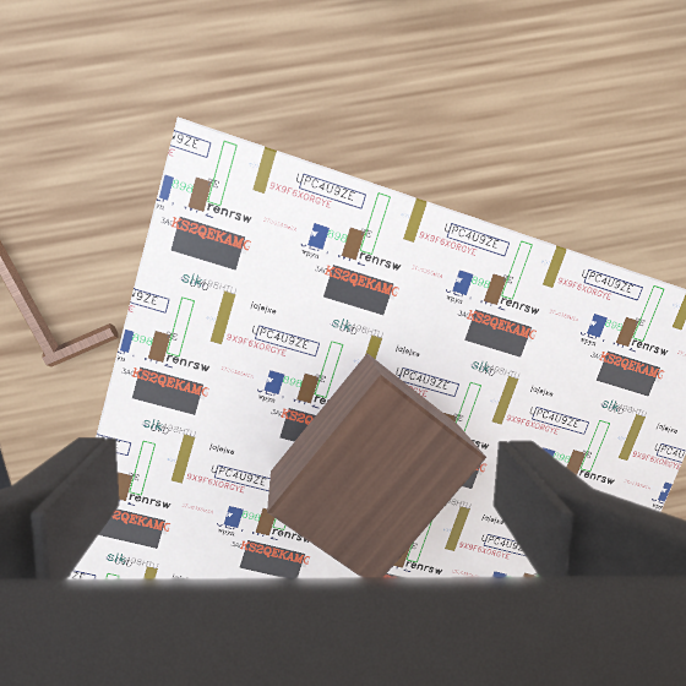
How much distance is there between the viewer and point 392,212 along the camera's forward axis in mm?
197

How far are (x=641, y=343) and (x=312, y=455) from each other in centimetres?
13.2

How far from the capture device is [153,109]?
0.754 ft

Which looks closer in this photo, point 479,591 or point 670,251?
point 479,591

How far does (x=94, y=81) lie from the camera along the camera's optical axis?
0.742 feet

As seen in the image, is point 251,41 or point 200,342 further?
point 251,41

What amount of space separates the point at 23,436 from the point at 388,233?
18.3 cm

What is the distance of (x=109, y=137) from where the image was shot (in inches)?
9.07

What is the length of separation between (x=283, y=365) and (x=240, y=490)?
0.050m

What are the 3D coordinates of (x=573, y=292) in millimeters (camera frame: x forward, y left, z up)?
(208, -84, 19)

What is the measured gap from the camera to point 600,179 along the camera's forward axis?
0.824 ft

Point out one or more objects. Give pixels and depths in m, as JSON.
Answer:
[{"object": "hex key", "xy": [39, 325], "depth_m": 0.236}, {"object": "block", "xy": [371, 471], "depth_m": 0.177}, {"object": "box", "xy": [336, 289], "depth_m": 0.200}]

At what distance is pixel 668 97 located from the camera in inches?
9.73

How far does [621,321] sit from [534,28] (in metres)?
0.128

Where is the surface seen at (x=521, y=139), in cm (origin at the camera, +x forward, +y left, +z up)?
(24.5, -7.7, 8.8)

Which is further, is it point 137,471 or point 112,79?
point 112,79

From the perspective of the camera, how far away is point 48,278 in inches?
9.39

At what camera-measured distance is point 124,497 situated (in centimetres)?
20.7
